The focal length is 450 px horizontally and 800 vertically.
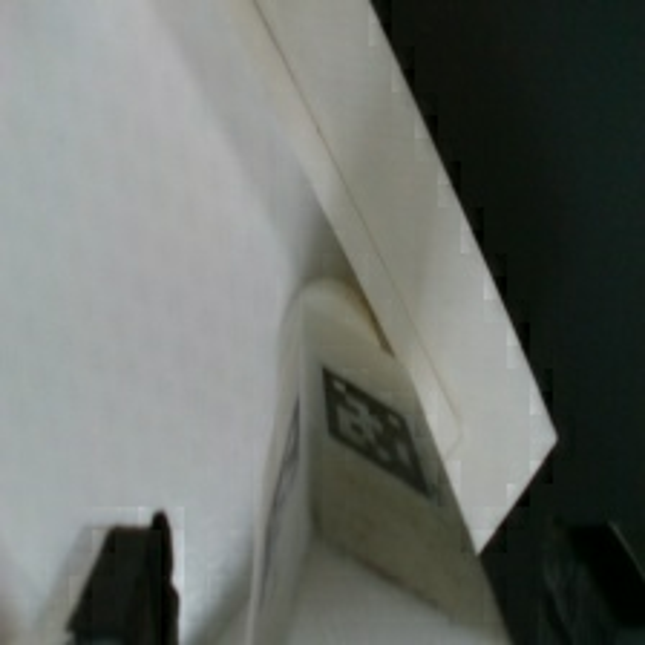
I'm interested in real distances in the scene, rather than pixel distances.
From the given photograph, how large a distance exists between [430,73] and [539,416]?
65 mm

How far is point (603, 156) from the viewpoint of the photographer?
0.15 metres

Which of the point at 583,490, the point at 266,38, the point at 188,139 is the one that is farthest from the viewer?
the point at 583,490

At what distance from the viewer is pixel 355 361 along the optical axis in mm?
114

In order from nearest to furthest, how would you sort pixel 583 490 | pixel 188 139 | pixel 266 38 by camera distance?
pixel 266 38 → pixel 188 139 → pixel 583 490

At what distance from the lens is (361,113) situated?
0.11 metres

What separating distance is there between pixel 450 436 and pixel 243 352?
0.217 feet

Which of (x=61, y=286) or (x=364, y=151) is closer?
(x=364, y=151)

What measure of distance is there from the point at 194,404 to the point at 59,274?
0.151 feet

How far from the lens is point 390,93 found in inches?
4.43

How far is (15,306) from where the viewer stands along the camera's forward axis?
5.53 inches

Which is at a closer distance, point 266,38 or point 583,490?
point 266,38

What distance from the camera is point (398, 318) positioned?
0.402 ft

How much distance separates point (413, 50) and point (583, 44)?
5.4 centimetres

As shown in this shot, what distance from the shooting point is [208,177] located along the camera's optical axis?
138mm

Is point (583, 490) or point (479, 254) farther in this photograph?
point (583, 490)

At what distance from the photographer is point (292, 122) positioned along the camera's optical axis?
112 mm

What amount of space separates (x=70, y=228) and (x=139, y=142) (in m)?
0.03

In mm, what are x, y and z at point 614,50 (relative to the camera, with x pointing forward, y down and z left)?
(143, -47, -90)

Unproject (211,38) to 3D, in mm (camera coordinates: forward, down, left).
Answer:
(132, -45, 33)

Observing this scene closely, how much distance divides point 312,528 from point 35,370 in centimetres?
12.1

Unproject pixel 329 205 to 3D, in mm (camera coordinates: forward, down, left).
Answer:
(116, -16, -1)

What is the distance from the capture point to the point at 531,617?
0.17 meters
